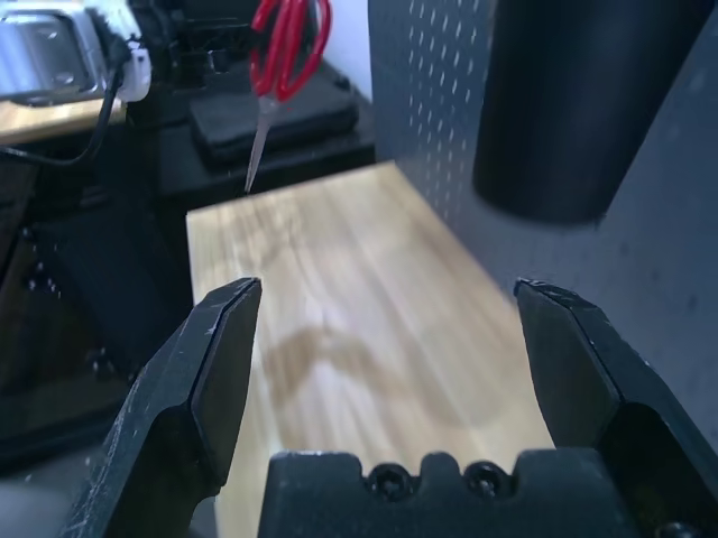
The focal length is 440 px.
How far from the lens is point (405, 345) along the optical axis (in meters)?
0.40

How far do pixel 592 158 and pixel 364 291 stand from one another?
11.89 inches

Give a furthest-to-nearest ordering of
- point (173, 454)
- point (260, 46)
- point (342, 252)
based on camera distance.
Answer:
point (342, 252)
point (260, 46)
point (173, 454)

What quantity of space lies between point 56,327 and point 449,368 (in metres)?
1.29

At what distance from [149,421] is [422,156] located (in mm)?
492

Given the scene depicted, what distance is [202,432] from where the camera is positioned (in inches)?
3.18

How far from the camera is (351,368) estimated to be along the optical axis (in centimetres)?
38.5

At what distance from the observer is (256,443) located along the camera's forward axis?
1.106ft

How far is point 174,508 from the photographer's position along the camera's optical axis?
78mm

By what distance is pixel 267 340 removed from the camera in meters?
0.41

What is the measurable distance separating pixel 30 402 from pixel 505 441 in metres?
1.18

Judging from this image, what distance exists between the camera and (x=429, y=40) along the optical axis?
0.44 metres

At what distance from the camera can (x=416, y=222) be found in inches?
20.91

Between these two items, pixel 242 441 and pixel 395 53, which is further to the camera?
pixel 395 53

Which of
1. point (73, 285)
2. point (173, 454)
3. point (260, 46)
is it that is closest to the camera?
point (173, 454)

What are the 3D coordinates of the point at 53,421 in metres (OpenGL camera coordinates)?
(-0.699, -0.363, -1.024)

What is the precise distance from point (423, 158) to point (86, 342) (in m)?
1.11

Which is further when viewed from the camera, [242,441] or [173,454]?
[242,441]

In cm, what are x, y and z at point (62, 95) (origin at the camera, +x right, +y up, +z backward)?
(-17.4, 10.2, -26.4)

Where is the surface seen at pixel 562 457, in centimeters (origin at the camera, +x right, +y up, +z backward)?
(2.9, -2.7, -6.1)

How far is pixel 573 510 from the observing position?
5.4 centimetres

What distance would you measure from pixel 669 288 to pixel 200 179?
783 millimetres

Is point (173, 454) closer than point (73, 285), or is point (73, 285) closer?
point (173, 454)
